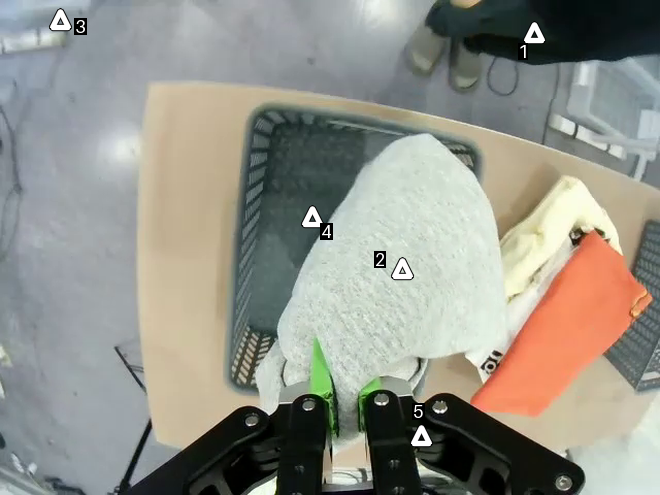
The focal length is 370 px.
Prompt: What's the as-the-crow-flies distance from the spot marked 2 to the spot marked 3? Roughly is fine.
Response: around 174 cm

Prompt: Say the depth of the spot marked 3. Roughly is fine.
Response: around 104 cm

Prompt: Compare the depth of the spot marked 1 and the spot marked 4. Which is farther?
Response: the spot marked 1

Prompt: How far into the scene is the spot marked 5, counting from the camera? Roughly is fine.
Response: around 10 cm

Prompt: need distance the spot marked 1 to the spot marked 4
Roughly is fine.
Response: around 58 cm

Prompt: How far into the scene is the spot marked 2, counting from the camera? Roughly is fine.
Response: around 13 cm

